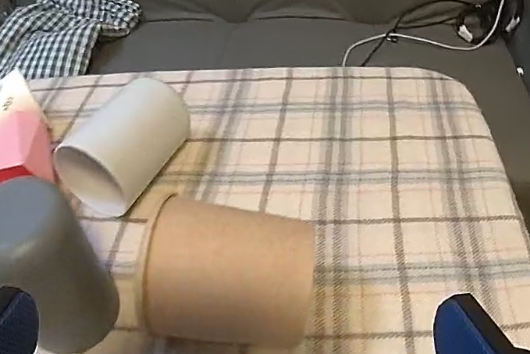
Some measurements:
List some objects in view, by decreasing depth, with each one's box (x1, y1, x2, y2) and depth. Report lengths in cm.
white paper cup: [54, 77, 190, 217], 32.2 cm
brown paper cup: [137, 195, 315, 348], 23.1 cm

